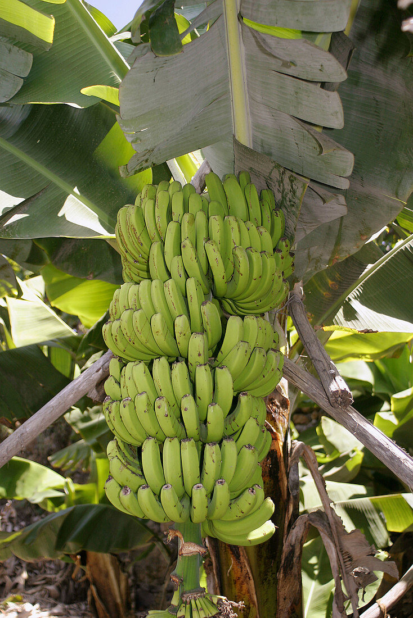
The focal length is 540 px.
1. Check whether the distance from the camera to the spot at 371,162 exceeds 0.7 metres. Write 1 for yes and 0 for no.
1
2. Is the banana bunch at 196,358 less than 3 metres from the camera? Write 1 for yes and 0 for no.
1
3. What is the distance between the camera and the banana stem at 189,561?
1.22 metres
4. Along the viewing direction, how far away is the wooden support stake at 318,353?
1.55 metres
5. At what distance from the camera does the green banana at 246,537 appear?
1.30 metres
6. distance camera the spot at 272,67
1.37 metres
